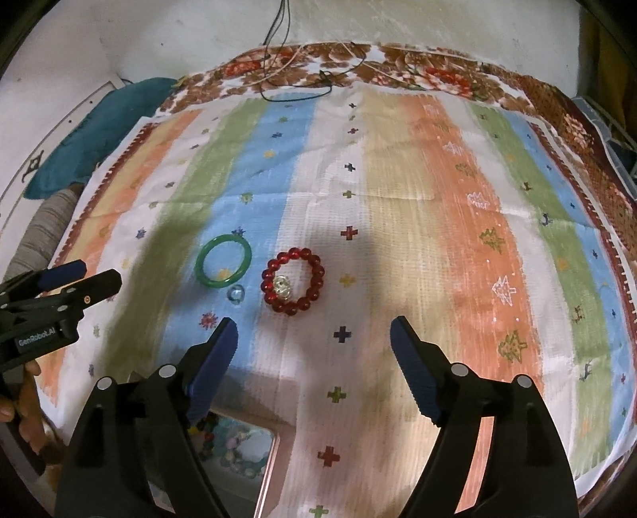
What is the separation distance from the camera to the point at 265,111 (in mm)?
480

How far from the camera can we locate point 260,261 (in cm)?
27.6

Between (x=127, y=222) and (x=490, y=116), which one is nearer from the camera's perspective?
(x=127, y=222)

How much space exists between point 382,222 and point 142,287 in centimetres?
32.6

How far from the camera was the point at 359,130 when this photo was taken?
1.291 ft

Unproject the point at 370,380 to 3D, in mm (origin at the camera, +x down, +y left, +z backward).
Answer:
(107, -47, -196)

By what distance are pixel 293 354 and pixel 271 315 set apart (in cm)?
4.7

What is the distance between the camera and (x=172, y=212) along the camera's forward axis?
0.340 m

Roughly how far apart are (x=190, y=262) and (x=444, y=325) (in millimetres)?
304

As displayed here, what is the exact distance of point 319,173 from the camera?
33.8 cm

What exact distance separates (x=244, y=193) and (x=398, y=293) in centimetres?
25.1

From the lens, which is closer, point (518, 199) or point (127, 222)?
point (518, 199)

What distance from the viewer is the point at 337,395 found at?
19.3 centimetres

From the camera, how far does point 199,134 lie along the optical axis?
471mm

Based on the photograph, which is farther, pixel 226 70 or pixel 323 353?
pixel 226 70

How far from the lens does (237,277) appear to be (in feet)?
0.881

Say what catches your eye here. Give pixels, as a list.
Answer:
- green bangle (224, 265)
- red bead bracelet (294, 280)
- small clear ring (236, 294)

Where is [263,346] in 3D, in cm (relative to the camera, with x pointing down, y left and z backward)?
(8.4, 5.3, -22.5)
